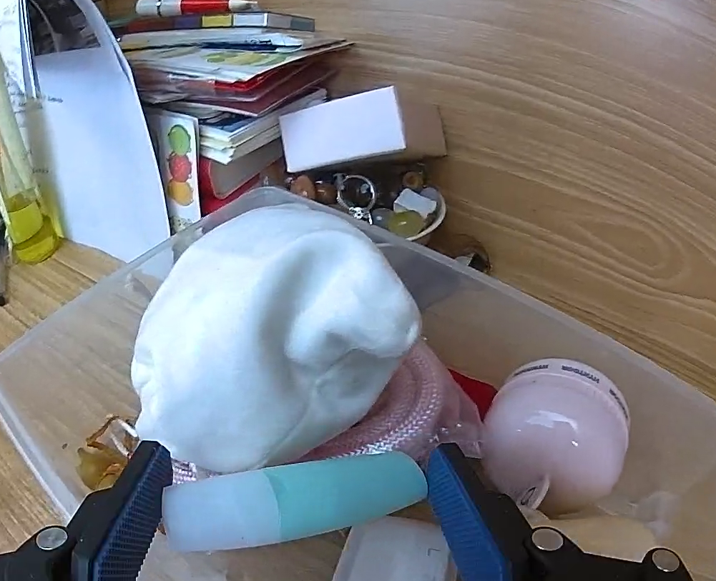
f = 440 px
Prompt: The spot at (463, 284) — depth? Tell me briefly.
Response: 0.172 m or so.

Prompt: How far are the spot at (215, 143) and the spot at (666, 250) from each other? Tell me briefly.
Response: Estimated: 0.273 m.

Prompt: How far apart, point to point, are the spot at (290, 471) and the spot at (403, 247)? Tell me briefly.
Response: 0.106 m or so.

